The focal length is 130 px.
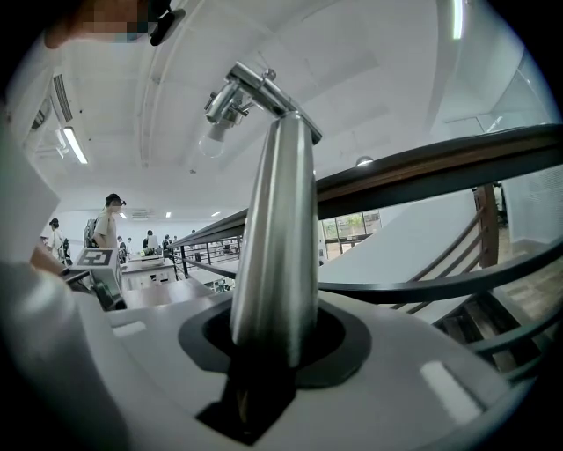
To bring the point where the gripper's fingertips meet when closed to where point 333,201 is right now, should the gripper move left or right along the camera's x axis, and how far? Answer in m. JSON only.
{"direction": "right", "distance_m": 0.110}

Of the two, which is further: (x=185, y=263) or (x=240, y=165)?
(x=240, y=165)

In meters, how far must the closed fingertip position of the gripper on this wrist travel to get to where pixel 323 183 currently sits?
0.206

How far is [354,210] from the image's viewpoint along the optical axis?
22.7 cm

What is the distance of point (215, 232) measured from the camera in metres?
0.612

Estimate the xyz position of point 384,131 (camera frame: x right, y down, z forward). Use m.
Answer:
(3.301, -2.871, 3.007)

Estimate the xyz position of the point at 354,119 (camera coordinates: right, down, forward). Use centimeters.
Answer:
(208.2, -286.9, 281.4)

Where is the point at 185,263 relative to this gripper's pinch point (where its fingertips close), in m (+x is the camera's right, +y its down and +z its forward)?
(-1.109, 0.427, 1.237)

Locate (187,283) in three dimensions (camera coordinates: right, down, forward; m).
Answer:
(-0.543, 0.355, 0.657)

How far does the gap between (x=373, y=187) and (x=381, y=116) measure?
4.561 meters

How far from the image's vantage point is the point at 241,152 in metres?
4.062

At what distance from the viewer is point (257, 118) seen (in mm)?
2822

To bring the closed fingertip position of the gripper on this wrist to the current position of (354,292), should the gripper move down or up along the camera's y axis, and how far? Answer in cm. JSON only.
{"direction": "down", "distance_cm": 8.4}

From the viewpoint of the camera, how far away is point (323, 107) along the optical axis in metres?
2.574

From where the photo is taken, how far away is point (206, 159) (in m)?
3.901

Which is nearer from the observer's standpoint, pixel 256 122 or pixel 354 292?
pixel 354 292

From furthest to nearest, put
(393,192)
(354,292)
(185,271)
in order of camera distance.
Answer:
(185,271), (354,292), (393,192)

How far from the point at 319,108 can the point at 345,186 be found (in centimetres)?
375.5

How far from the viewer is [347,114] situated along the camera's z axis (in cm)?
268.6

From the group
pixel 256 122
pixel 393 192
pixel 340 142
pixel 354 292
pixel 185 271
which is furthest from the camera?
pixel 340 142

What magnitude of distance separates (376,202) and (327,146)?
4.884 m

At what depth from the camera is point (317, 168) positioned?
546.8 cm

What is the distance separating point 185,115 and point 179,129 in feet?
1.616

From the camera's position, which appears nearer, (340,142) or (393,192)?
(393,192)

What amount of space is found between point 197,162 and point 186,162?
0.395m

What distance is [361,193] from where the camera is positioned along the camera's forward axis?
205 mm

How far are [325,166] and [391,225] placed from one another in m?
4.759
